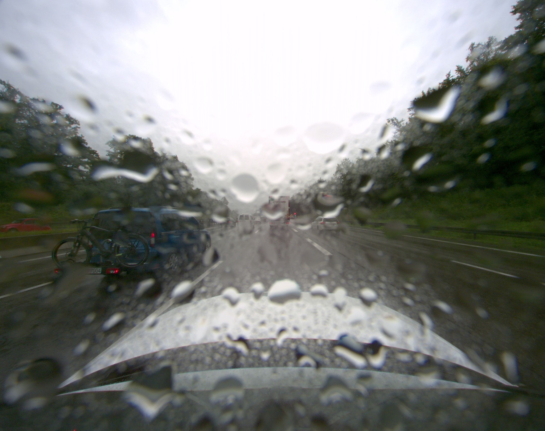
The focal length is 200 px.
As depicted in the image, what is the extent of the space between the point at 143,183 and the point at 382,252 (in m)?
76.1

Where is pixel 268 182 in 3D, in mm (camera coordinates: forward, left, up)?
(24746, 931, 3784)

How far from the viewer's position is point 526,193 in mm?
14825

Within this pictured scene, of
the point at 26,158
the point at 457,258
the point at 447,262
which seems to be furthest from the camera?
the point at 26,158

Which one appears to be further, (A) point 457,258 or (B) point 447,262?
(A) point 457,258

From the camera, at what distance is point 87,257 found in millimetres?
4000

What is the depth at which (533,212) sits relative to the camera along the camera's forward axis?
11.6 m

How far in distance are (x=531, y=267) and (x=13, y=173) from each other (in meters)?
60.8

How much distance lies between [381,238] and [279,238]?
43.4 ft

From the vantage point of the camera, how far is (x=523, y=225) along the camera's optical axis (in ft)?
37.0

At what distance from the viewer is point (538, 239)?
943 cm

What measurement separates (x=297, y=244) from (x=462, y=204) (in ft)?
54.3

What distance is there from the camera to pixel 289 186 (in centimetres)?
2489

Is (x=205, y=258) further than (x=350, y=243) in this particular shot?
No

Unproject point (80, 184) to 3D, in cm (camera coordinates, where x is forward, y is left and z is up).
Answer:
(4541, 4374, 652)

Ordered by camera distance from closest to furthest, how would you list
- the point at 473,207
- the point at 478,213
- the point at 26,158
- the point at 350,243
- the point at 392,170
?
the point at 350,243 → the point at 478,213 → the point at 473,207 → the point at 392,170 → the point at 26,158

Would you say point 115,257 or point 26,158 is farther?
point 26,158

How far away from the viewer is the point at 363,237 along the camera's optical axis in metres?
14.2

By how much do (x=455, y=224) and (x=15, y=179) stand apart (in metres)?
71.3

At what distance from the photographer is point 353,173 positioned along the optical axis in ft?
132

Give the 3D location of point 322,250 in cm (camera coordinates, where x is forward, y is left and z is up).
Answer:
(877, -198, -154)

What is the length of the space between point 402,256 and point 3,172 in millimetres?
59301

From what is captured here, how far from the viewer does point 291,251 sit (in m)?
24.6
